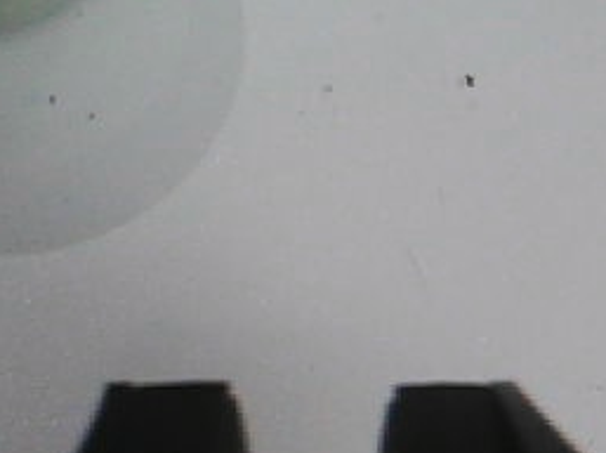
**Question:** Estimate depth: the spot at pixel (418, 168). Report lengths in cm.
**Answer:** Approximately 34 centimetres

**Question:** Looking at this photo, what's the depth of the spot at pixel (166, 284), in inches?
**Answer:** Approximately 13 inches

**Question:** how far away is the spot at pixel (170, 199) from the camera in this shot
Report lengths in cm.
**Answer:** Approximately 33 centimetres

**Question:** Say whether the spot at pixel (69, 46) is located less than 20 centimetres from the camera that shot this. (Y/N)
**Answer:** N

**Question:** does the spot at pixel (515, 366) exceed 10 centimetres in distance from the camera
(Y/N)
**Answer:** Y

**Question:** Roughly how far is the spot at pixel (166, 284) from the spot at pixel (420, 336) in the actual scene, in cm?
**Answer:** Approximately 7 centimetres

